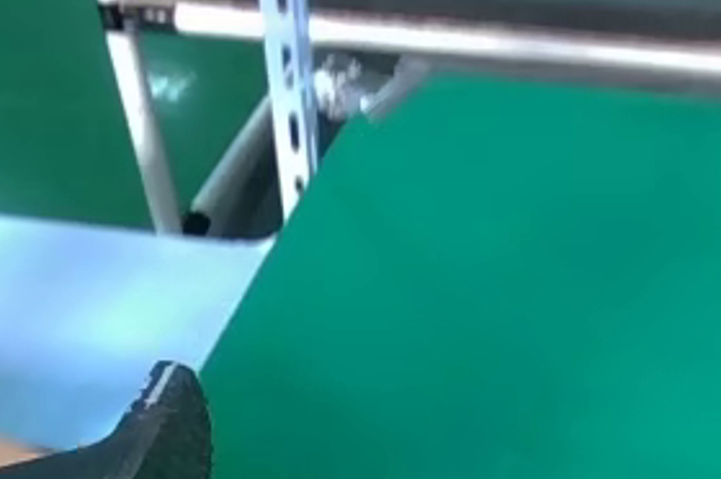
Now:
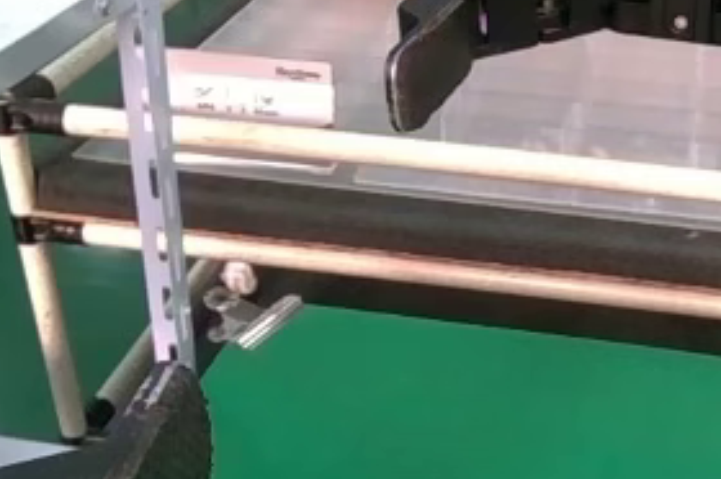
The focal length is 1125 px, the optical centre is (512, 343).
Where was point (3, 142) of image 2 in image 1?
out of view
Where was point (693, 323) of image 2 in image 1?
out of view
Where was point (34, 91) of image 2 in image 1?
out of view
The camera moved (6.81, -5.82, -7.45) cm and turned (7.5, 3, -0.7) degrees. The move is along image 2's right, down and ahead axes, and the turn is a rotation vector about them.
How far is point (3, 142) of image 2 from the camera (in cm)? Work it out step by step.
Match in image 1: out of view, so can't triangulate
Estimated depth ≈ 107.5 cm
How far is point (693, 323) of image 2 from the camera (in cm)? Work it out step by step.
Match in image 1: out of view, so can't triangulate
Estimated depth ≈ 108.1 cm
